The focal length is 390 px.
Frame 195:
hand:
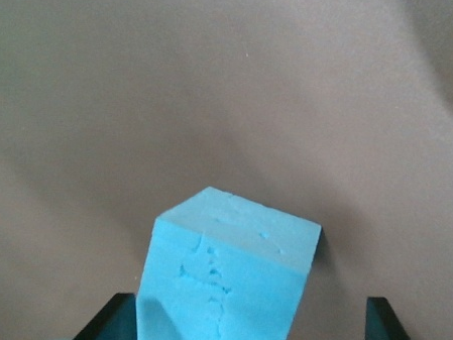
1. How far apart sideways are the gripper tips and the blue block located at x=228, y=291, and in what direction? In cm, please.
0.8 cm left
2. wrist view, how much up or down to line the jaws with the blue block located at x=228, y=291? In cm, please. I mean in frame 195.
1.8 cm up
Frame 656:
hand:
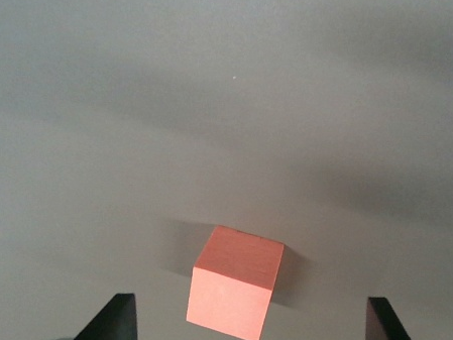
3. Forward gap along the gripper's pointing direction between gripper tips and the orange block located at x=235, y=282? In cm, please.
approximately 12.6 cm
